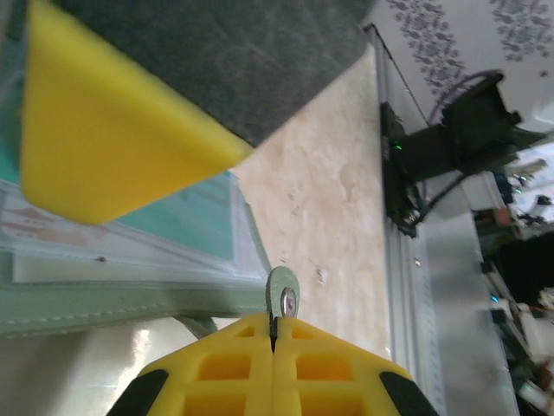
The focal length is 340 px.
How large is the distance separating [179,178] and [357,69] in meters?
0.442

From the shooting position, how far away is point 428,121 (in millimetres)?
738

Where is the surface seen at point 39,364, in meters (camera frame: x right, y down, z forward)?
(-0.067, 0.044, 0.097)

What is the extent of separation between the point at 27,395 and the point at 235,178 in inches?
4.93

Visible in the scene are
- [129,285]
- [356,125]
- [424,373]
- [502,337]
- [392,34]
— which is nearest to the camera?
[129,285]

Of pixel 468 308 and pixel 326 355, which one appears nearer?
pixel 326 355

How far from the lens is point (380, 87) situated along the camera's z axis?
514 mm

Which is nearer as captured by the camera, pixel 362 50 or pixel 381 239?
pixel 362 50

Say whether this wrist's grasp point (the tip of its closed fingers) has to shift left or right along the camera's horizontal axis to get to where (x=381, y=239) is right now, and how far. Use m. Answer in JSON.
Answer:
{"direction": "right", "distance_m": 0.107}

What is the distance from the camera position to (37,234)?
0.290ft

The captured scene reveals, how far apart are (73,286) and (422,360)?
0.338 m

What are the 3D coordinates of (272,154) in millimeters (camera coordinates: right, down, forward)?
(1, -37, 225)

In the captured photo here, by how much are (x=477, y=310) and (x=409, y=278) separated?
344 mm

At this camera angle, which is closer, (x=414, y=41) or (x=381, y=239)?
(x=381, y=239)

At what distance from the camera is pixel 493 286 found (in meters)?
0.775

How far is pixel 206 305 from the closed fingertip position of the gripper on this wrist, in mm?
34

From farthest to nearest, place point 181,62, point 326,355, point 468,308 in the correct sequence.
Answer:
1. point 468,308
2. point 326,355
3. point 181,62

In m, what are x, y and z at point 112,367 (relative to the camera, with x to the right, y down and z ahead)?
(-0.053, 0.052, 0.112)

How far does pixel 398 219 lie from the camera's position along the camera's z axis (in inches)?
14.84

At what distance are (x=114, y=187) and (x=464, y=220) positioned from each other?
0.848 meters

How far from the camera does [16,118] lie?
10.5 centimetres

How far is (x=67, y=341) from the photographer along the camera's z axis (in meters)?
0.104

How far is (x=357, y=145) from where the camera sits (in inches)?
14.16

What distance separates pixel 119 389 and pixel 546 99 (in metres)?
0.390

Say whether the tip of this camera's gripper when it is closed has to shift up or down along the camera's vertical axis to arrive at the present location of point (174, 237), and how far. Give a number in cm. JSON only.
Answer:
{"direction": "up", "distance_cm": 2.5}

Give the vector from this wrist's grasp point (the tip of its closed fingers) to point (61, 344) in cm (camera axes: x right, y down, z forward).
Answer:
(-6.5, 0.6, 0.9)

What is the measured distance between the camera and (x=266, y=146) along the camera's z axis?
0.732 ft
